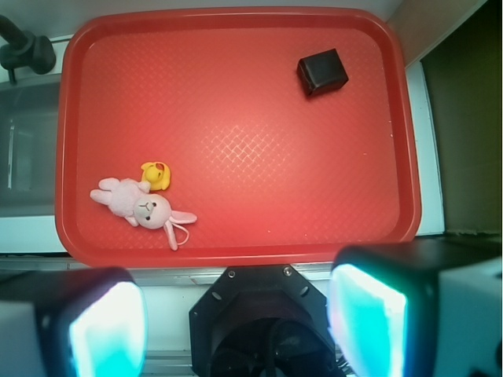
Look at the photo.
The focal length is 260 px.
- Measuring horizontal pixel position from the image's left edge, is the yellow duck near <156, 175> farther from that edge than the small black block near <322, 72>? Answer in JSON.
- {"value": "no"}
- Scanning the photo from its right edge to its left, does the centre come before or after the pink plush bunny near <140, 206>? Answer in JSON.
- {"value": "before"}
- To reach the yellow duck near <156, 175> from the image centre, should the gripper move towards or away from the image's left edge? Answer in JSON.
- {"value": "towards"}
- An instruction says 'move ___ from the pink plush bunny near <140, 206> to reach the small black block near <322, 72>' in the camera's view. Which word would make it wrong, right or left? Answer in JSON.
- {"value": "left"}
